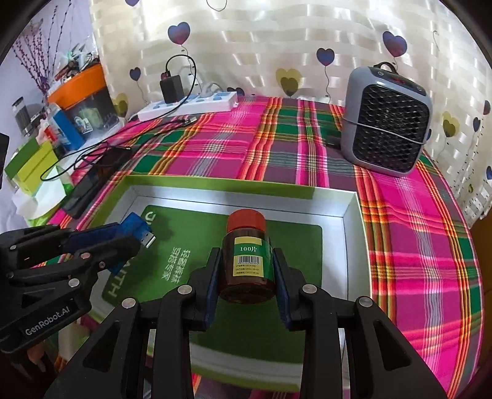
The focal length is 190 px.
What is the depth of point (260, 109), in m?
0.356
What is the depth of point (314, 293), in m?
0.072
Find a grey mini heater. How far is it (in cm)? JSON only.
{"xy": [388, 111], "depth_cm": 14.2}
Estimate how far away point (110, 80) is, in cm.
32.1
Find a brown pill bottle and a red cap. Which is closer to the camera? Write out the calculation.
Brown pill bottle: at (246, 279), depth ≈ 8.7 cm
Red cap: at (243, 218), depth ≈ 12.0 cm
Compare the depths: 8.7 < 12.0
Closer: brown pill bottle
